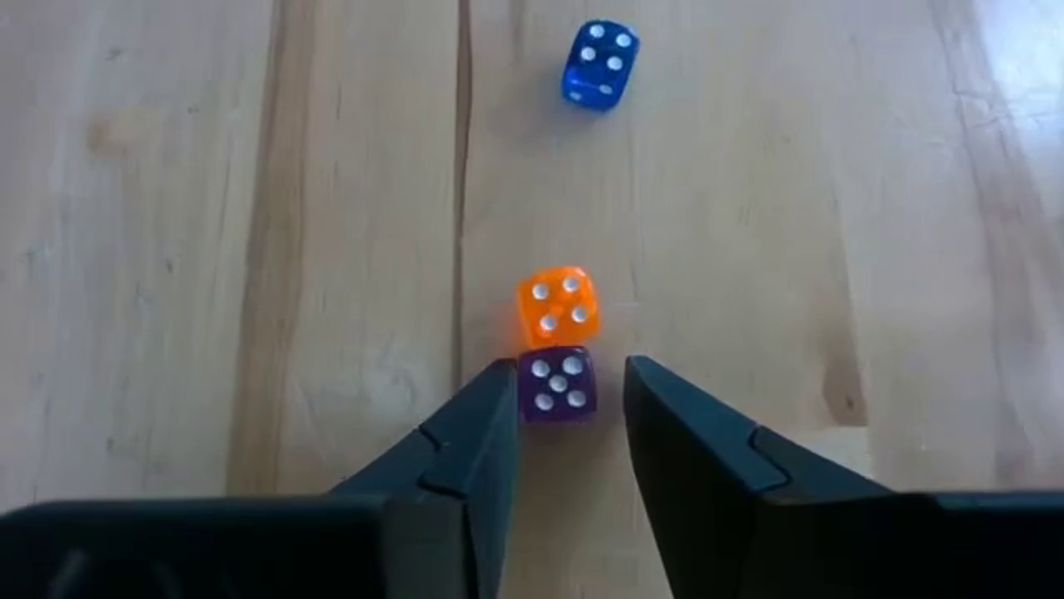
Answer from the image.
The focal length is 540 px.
(1) From where this photo was taken, how far away is the small purple translucent die near (557, 383)?
Solution: Roughly 0.102 meters.
(2) depth from camera for the small orange translucent die near (561, 308)
Solution: Roughly 0.102 meters from the viewpoint.
(3) The small orange translucent die near (561, 308) less wide than 0.031 meters?
Solution: Yes.
(4) Can you estimate how far the small purple translucent die near (557, 383) is from the small orange translucent die near (561, 308)?
Solution: About 0.014 meters, straight-line.
